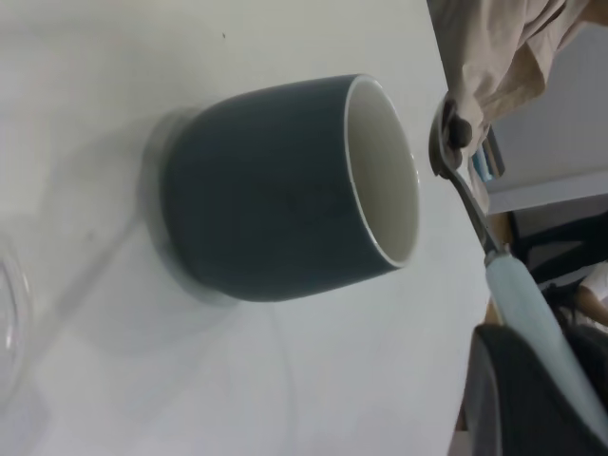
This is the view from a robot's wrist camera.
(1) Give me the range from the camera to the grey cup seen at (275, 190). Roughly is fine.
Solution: ~211 mm
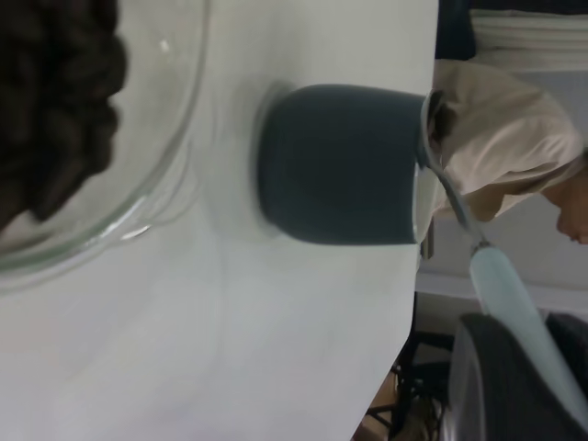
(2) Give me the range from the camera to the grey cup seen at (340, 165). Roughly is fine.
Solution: ~286 mm
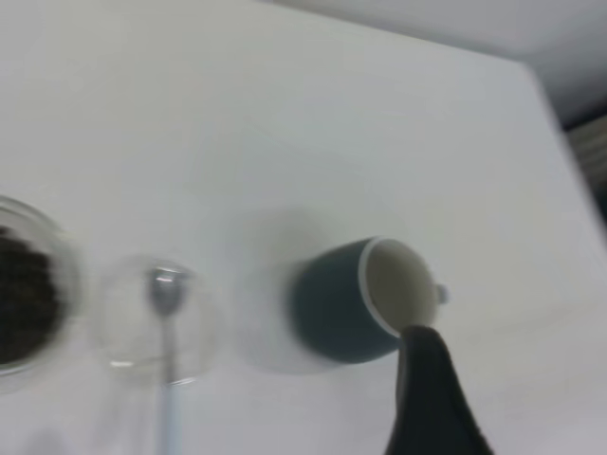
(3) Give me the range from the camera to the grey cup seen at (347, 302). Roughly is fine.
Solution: ~408 mm
